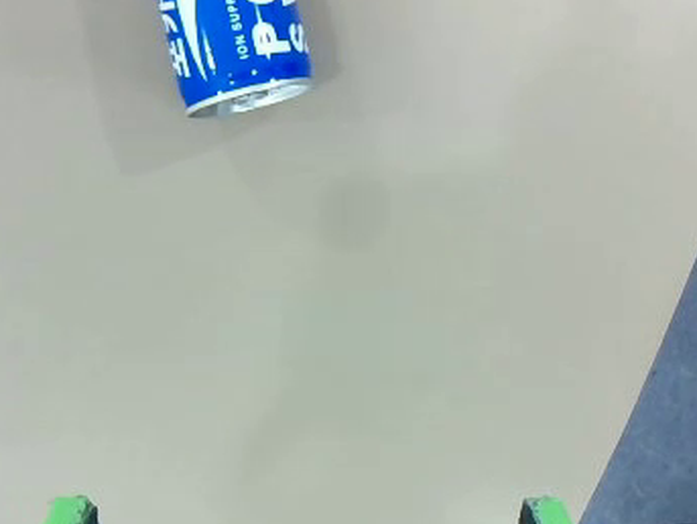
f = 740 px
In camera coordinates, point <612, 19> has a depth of 13.1 in.
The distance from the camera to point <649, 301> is 13.7 in.
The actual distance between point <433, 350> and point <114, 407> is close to 5.8 in.
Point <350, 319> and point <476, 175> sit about 3.4 in from each other.
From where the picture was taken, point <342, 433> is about 13.1 in away.
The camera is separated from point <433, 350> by 13.2 in.
